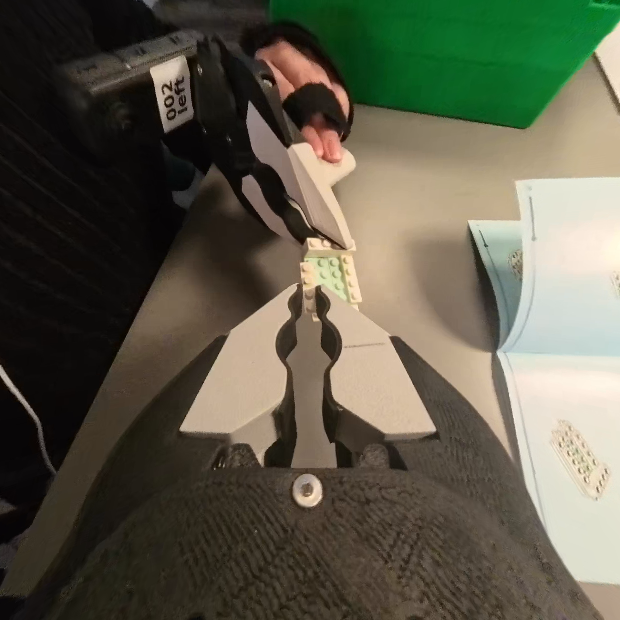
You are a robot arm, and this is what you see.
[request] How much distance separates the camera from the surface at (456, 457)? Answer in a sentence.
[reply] In this image, the depth of the surface at (456, 457) is roughly 59 mm.
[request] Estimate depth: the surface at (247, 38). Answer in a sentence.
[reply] The surface at (247, 38) has a depth from the camera of 170 mm.
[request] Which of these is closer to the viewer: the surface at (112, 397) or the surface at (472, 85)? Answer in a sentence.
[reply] Between the surface at (112, 397) and the surface at (472, 85), the one that comes first in depth is the surface at (112, 397).
